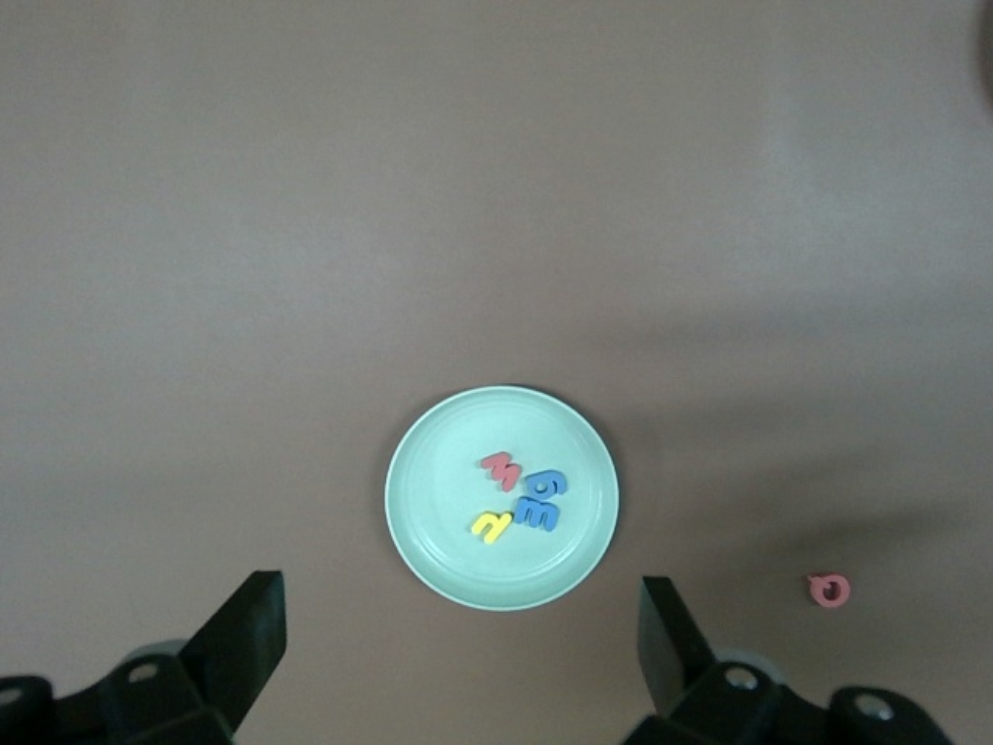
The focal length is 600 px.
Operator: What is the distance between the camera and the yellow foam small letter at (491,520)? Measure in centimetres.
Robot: 53.3 centimetres
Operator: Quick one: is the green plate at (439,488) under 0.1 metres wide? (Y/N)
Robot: N
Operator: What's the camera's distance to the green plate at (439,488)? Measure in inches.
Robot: 21.0 inches
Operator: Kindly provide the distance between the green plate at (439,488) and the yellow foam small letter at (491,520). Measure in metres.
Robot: 0.054 metres
